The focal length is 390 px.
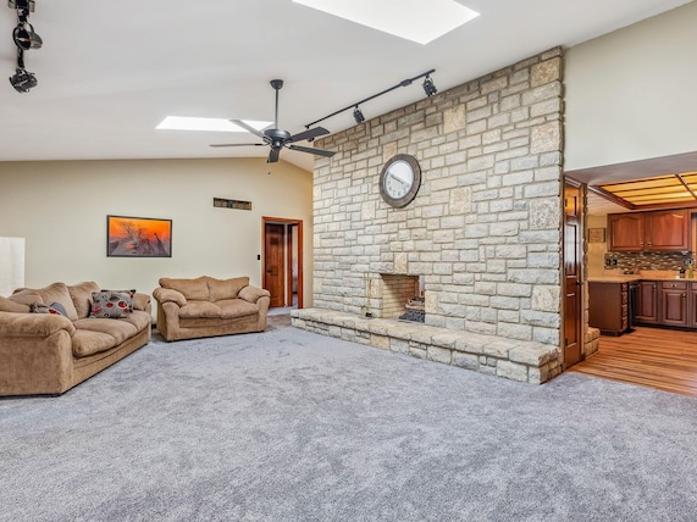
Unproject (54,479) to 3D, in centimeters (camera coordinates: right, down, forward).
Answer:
(-144, 108, 191)

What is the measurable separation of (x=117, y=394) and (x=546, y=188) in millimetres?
4153

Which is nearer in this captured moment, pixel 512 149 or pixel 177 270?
pixel 512 149

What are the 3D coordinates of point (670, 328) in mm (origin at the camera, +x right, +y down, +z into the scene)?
(4993, 1049, 6042)

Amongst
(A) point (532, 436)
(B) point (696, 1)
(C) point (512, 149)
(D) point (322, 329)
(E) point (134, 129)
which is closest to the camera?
(A) point (532, 436)

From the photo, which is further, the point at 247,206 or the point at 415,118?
the point at 247,206

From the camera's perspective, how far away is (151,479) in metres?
1.90

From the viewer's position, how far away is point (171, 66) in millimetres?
3160

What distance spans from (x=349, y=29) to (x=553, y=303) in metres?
2.94

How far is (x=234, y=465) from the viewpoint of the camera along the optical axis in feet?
6.67

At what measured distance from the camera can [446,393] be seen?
313cm

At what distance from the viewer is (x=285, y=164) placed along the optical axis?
26.4 ft

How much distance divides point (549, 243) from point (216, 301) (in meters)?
4.60

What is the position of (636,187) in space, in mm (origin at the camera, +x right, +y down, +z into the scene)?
(3903, -1001, 5283)

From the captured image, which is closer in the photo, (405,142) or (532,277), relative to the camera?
(532,277)

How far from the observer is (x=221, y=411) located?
2765 millimetres

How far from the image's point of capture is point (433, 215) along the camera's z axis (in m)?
4.66

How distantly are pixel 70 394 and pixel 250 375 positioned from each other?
1426mm

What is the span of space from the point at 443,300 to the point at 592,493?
2.81 m

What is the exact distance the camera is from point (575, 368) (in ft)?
12.5

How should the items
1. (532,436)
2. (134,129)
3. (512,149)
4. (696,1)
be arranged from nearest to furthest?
(532,436)
(696,1)
(512,149)
(134,129)

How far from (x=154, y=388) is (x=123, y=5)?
2.80 metres

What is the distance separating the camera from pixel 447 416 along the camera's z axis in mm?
2669
